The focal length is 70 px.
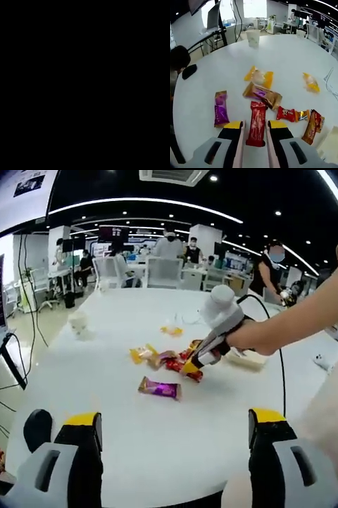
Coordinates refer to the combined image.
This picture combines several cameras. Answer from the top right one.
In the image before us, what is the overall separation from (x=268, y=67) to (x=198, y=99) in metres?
0.250

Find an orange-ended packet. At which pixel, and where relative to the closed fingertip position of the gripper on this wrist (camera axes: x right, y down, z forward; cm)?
(259, 76), offset (-0.1, -7.9, 6.9)

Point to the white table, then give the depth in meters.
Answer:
(209,84), 0.213 meters

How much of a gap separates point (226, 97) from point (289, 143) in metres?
0.171

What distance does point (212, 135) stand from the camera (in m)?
0.119

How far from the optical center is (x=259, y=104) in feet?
0.505

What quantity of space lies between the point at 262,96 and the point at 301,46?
18.63 inches

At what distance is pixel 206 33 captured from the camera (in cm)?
38.3

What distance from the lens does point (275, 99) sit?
0.157 metres

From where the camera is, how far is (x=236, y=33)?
5.682ft

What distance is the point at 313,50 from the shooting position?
14.43 inches

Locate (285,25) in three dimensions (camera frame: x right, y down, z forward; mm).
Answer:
(1330, -2566, 2296)

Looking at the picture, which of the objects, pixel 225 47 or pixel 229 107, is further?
pixel 225 47

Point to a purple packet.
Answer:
(221,107)

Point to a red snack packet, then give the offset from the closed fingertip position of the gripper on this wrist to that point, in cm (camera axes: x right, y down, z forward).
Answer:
(256,123), offset (-1.0, 1.6, 0.1)

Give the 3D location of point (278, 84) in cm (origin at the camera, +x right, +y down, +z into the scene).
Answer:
(6.7, 0.0, 19.7)

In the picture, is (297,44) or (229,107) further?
(297,44)

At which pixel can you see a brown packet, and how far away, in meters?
[262, 95], 0.160 meters

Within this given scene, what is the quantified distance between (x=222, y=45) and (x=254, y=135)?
2803 mm

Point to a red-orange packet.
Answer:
(313, 126)

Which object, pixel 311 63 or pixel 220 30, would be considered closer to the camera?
pixel 311 63

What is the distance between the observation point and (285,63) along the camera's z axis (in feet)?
0.833

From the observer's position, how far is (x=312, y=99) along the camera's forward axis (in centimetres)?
15.9
